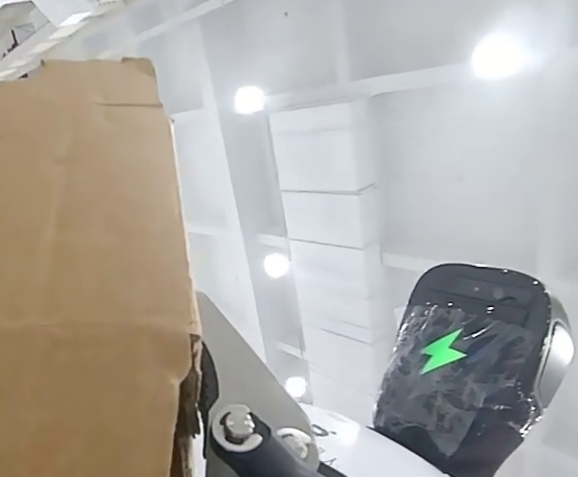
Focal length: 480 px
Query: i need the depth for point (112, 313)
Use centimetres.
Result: That's 6.9 centimetres.
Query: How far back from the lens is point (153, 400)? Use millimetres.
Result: I'd estimate 62 millimetres.
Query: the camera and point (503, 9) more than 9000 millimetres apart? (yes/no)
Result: no
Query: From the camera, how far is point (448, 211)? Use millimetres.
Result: The camera is 5800 millimetres from point (448, 211).
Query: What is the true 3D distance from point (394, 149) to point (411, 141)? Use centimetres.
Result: Approximately 22.1 centimetres.
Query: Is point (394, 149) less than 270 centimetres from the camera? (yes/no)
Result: no
